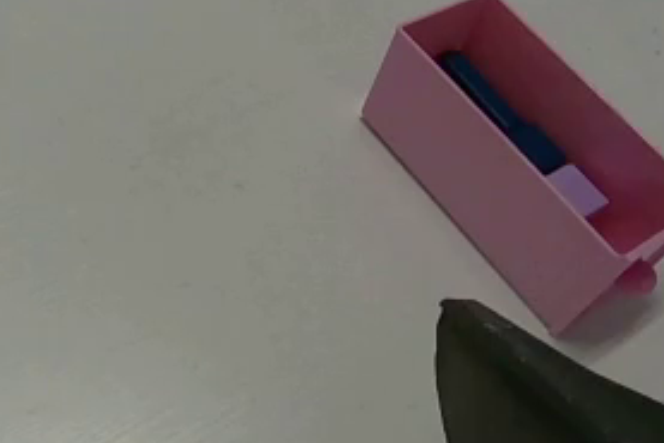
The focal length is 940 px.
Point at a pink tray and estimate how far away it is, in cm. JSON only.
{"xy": [564, 262], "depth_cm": 45.4}
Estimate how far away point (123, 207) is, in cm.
48.3
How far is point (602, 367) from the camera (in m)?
0.477
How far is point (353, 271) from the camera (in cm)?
48.5
